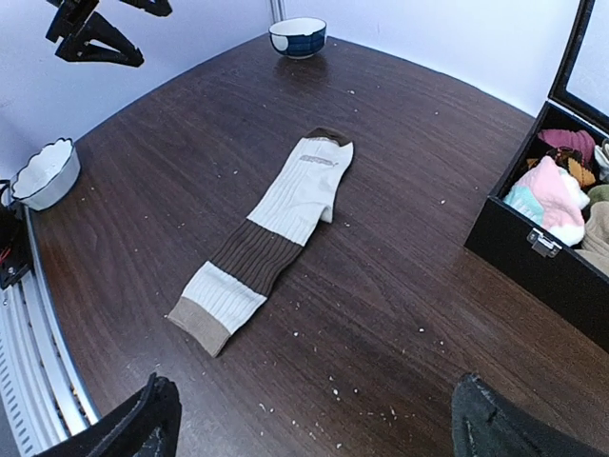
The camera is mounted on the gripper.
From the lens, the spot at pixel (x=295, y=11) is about 698 mm away.
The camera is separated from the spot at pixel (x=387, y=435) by 210 mm.
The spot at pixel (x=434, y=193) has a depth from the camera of 348 mm.
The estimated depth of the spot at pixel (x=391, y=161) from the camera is 383 mm.
